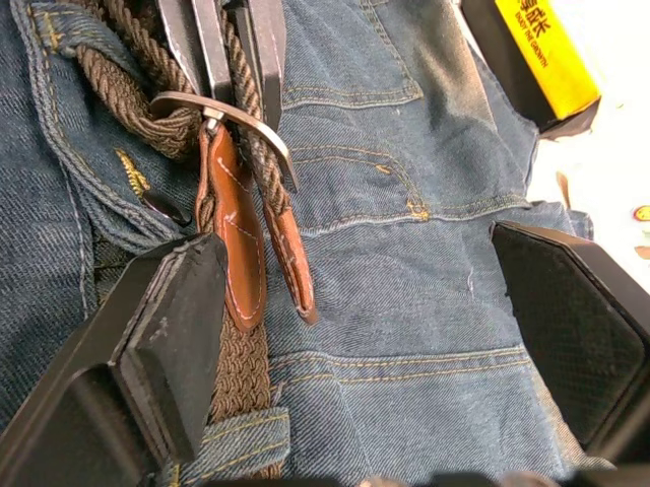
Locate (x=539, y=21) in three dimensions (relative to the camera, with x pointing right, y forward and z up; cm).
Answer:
(21.9, 41.5, 22.2)

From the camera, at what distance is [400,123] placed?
270 mm

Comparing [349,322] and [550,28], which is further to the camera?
[550,28]

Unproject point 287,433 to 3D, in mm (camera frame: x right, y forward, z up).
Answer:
(-11, 121, -59)

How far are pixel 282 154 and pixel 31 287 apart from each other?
74mm

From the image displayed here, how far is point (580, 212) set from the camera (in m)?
0.422

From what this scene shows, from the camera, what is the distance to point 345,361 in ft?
0.540

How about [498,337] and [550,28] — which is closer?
[498,337]

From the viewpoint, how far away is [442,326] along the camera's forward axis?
213 millimetres

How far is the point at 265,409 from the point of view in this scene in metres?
0.120

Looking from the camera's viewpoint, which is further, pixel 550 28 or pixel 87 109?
pixel 550 28

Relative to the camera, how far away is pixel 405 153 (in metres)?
0.256

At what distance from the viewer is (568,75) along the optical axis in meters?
0.402

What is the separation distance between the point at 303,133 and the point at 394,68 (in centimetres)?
13.3

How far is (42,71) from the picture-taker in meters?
0.113

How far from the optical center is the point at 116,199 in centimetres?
11.3

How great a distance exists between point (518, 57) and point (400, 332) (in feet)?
1.251

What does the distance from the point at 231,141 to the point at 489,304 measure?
194 millimetres

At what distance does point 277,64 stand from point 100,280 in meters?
0.085

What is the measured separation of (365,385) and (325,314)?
3.4 centimetres

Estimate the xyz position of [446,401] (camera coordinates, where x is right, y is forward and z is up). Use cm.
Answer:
(5.8, 19.4, -7.9)

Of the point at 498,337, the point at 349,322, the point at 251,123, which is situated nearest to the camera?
the point at 251,123

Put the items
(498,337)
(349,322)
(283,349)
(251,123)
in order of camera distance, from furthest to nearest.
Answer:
(498,337) → (349,322) → (283,349) → (251,123)
